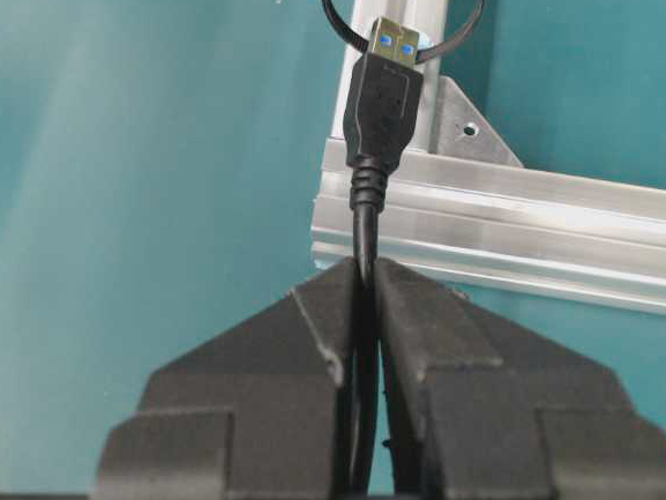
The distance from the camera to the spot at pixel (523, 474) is 3.0 inches.
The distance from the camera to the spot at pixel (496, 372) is 3.7 inches.
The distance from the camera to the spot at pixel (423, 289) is 5.1 inches.
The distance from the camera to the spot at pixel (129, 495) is 3.0 inches.
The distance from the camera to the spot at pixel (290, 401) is 3.4 inches.
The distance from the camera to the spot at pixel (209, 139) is 10.1 inches.
